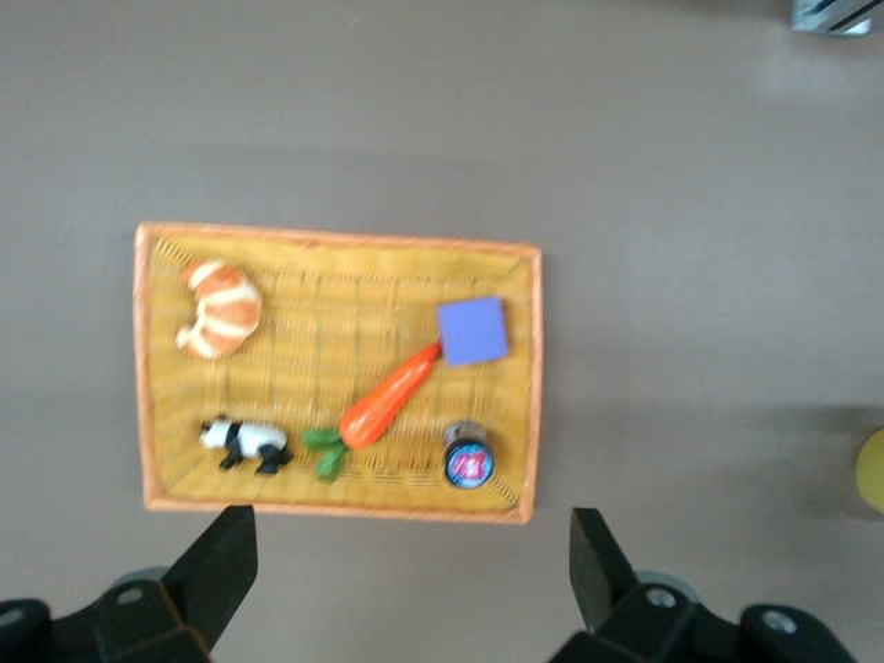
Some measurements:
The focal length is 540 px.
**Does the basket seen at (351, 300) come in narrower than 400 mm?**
Yes.

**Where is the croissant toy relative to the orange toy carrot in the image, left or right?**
Left.

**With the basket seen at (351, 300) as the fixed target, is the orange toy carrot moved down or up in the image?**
Up.

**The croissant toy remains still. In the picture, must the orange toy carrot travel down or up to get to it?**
Up.

